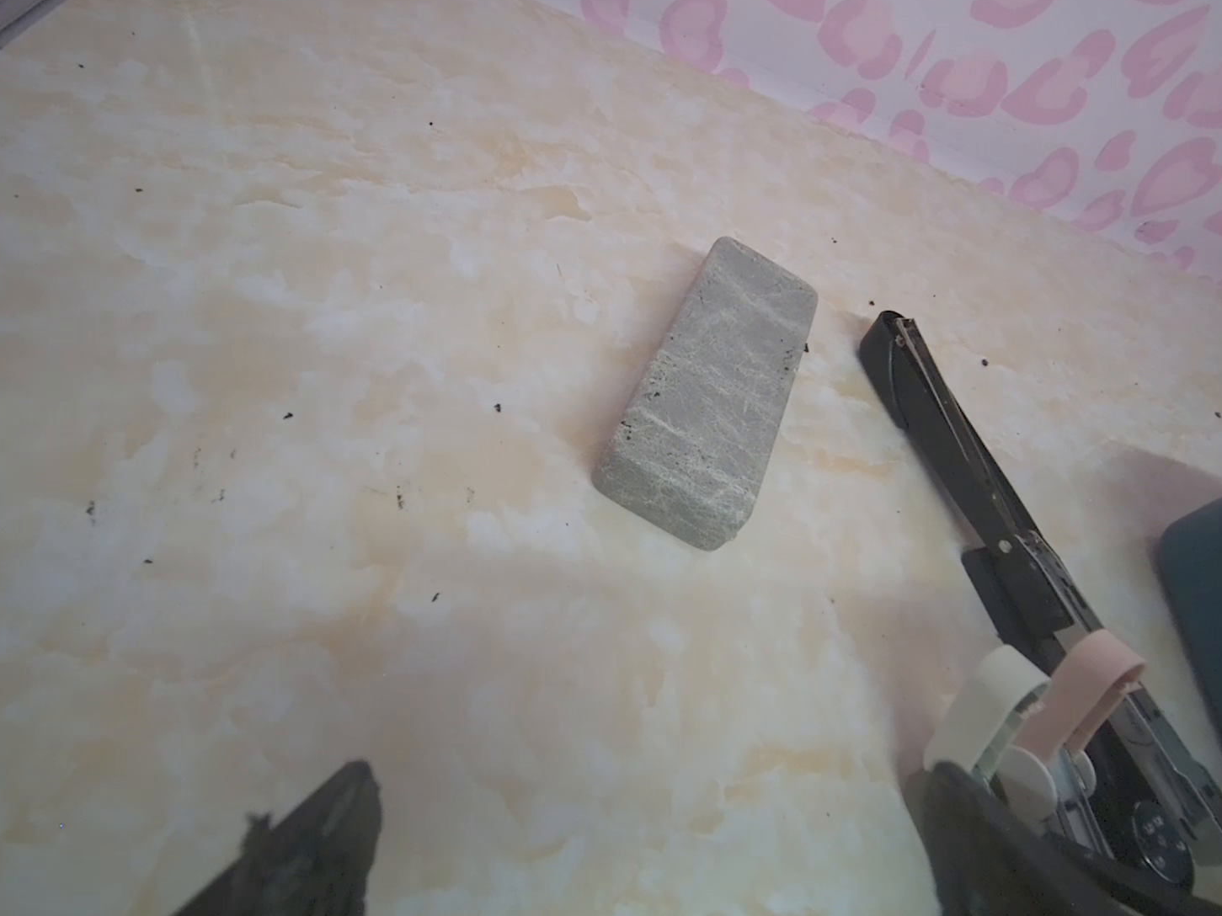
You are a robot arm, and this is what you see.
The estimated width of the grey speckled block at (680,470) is 6 centimeters.
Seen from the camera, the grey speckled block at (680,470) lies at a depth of 23 centimeters.
